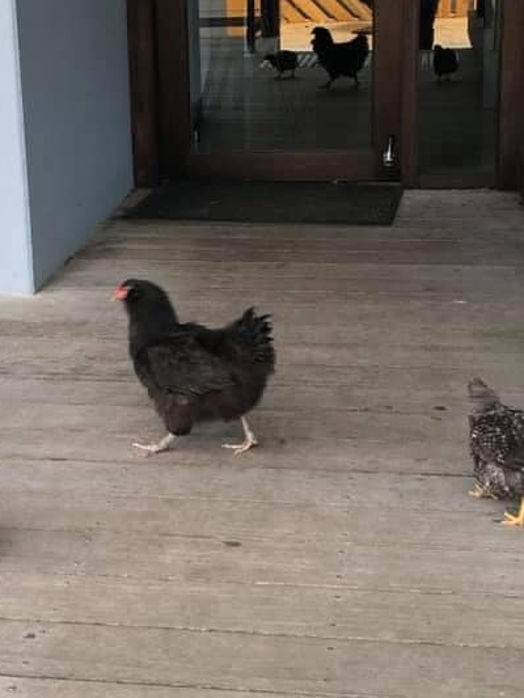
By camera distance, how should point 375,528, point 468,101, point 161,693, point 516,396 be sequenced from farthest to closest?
point 468,101 → point 516,396 → point 375,528 → point 161,693

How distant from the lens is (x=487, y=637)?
2.60 meters

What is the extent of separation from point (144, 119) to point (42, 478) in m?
3.21

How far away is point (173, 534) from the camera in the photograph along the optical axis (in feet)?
9.88

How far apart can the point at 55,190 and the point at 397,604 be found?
274 centimetres

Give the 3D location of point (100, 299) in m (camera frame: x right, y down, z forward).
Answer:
(-0.60, -0.18, 4.64)

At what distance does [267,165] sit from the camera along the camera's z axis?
6284 mm

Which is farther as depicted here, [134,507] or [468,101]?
[468,101]

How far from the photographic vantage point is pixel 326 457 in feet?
11.1

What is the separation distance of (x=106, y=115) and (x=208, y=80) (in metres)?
0.83

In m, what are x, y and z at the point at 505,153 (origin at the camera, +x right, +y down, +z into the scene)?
(1.16, -0.93, 5.98)

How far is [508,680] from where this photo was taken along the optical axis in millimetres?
2464

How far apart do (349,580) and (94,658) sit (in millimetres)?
597

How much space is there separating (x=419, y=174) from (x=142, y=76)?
1442mm

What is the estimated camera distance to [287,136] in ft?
20.7

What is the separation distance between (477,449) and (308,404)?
2.54ft

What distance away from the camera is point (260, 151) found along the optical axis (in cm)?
631

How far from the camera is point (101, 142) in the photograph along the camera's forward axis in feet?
18.4

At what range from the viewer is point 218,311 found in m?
4.44

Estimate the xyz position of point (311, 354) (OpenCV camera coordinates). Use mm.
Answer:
(158, 16, 4073)

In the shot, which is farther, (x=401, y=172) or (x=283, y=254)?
(x=401, y=172)

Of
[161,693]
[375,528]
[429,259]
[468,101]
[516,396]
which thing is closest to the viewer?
[161,693]

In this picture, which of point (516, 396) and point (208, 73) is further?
point (208, 73)
